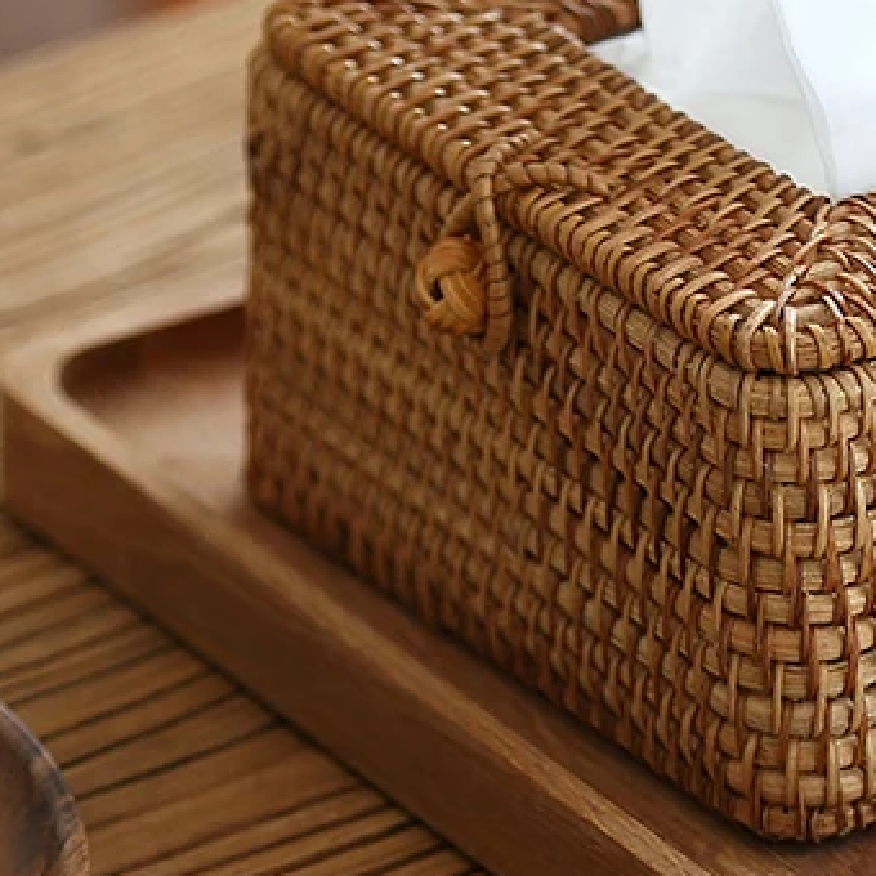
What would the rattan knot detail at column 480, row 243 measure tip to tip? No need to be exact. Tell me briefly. Roughly 38 millimeters at its longest.
